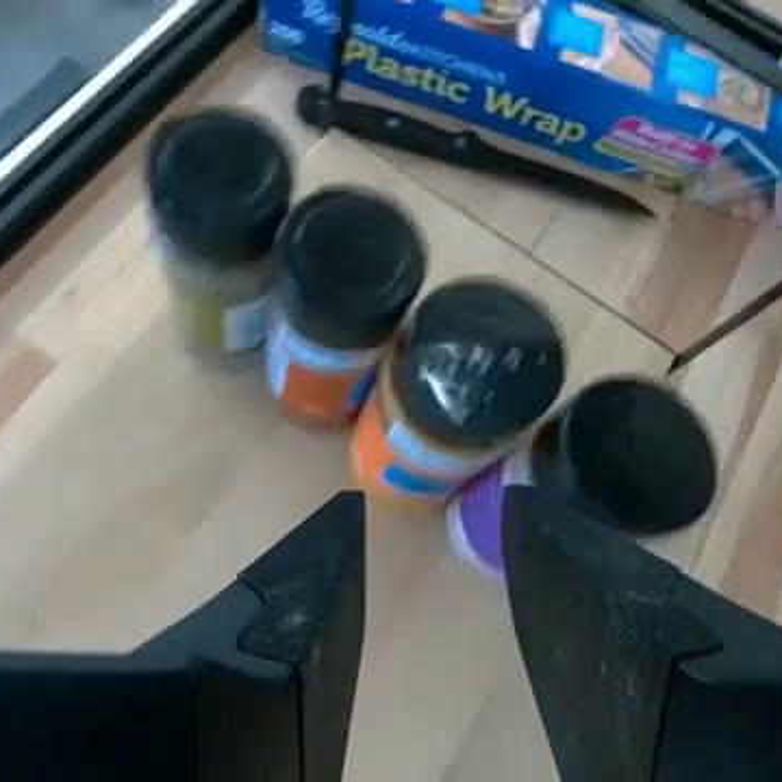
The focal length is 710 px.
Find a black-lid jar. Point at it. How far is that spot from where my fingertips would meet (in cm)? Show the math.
Where the fingertips would meet: at (428, 519), depth ≈ 11.0 cm
Black-lid jar: at (220, 181), depth ≈ 19.9 cm
Forward = object depth - fingertip depth = 19.9 - 11.0 = 8.9 cm
Right of the fingertips ≈ -5.1 cm
Down from the fingertips ≈ -8.0 cm
Straight-line distance = sqrt(forward^2 + right^2 + down^2) = sqrt(8.9^2 + (-5.1)^2 + (-8.0)^2) = 13.0 cm
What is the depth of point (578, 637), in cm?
7.6
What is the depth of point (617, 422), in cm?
18.4
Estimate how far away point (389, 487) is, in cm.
25.1
